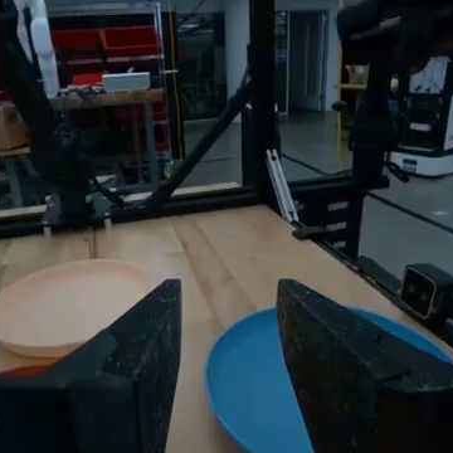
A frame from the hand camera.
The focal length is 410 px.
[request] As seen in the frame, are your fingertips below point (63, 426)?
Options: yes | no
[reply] no
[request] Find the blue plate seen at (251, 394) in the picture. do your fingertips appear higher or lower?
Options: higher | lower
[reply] higher
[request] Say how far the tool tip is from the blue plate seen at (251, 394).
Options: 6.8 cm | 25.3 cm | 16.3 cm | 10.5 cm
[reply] 25.3 cm
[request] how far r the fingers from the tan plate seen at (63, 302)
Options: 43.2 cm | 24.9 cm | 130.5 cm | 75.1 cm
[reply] 43.2 cm
